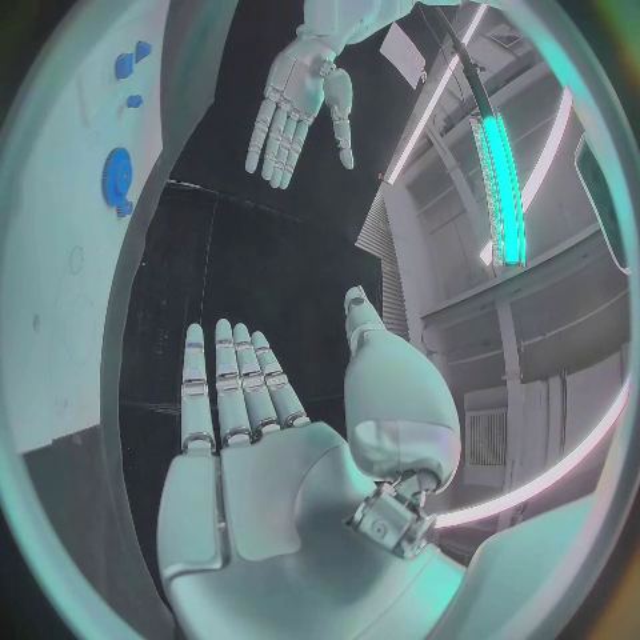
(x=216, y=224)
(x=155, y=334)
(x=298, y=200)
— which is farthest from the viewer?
(x=298, y=200)

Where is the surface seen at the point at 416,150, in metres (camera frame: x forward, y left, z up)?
(1.953, -1.534, 2.026)

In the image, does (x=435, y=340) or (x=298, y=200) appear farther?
(x=435, y=340)

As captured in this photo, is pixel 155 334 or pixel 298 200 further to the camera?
pixel 298 200

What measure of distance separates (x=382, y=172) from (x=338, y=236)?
44.8cm

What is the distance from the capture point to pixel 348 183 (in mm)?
929

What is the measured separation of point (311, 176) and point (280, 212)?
23.7cm

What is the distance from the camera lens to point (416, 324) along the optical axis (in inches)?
69.63

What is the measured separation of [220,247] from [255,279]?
21.0 centimetres

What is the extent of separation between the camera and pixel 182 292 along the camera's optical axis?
64.6 cm

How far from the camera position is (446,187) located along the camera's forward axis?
191.3 centimetres

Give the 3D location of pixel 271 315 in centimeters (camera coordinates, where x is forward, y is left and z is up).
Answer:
(85.4, 20.3, 1.8)

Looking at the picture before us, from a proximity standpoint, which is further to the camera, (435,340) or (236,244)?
(435,340)

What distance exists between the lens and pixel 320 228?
3.601ft

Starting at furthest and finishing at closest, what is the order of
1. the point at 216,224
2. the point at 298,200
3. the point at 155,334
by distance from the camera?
the point at 298,200, the point at 216,224, the point at 155,334

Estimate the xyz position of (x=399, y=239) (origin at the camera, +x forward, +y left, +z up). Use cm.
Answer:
(189.1, -100.8, 75.8)

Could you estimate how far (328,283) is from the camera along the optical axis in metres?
1.072

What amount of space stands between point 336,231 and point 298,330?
0.628 m

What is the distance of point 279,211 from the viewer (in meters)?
0.944

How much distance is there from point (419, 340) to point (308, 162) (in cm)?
173.1

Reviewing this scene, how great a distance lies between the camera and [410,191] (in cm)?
233.0

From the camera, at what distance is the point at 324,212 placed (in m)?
1.034

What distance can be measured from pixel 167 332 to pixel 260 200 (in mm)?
694
